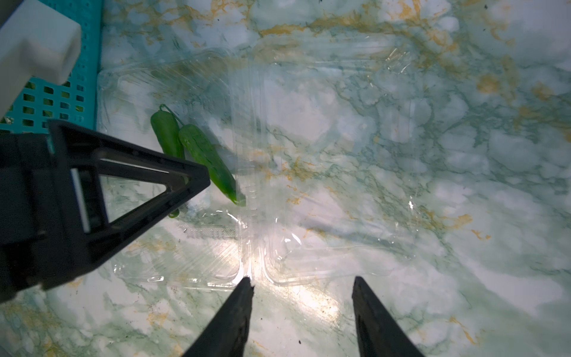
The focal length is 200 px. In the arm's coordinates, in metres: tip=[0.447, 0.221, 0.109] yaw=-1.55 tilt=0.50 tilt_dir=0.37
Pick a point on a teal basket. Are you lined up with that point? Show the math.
Teal basket: at (64, 95)
Going straight down, the gripper lands at: (314, 233)
Error right in the picture ≈ -0.267 m
Error up in the picture ≈ 0.129 m
Picture right, in the arm's axes = (cos(yaw), sin(yaw)) = (cos(-1.55), sin(-1.55)) = (0.021, -1.000)
Picture up, in the arm's axes = (-sin(yaw), cos(yaw)) = (1.000, 0.021)
Move = error right · picture right + error up · picture up = -0.267 · (0.021, -1.000) + 0.129 · (1.000, 0.021) = (0.123, 0.270) m
Goal = tip + move = (0.447, 0.221) + (0.123, 0.270) = (0.570, 0.491) m
Distance to move = √(0.123² + 0.270²) = 0.297 m
Lined up (within 0.02 m)? 0.297 ≥ 0.02, so no
